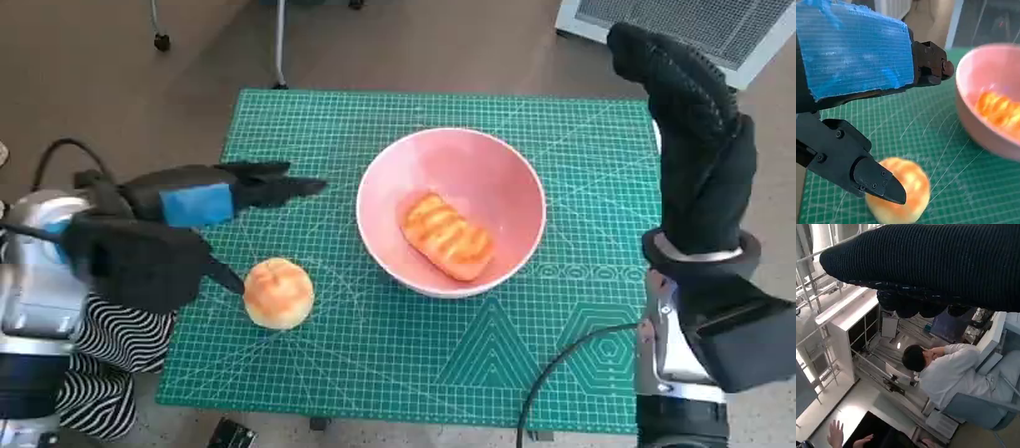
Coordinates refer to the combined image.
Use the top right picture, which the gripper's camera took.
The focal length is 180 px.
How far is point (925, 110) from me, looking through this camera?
Somewhere near 328 millimetres.
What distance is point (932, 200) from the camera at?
237 millimetres.
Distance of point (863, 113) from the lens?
That's 316 millimetres.
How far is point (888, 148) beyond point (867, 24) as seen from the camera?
Around 216 millimetres deeper.
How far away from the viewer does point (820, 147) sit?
Roughly 77 millimetres.
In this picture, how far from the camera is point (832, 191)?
The depth is 237 millimetres.
